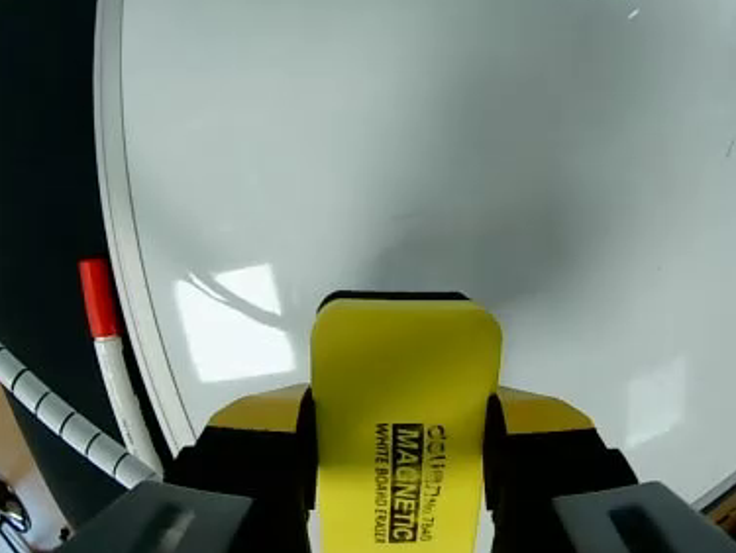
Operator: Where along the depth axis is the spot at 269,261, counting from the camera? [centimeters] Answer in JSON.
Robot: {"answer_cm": 17.2}
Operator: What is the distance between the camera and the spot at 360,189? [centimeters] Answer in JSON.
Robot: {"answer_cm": 16.9}
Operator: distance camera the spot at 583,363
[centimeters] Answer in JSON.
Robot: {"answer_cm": 18.3}
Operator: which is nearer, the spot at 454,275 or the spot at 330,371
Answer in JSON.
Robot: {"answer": "spot at 330,371"}
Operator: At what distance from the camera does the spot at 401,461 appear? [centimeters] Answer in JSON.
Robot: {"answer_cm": 10.0}
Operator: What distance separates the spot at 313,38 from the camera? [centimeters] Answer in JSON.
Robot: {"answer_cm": 15.9}
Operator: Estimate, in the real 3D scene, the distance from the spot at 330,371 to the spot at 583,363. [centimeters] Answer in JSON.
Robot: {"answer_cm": 14.4}
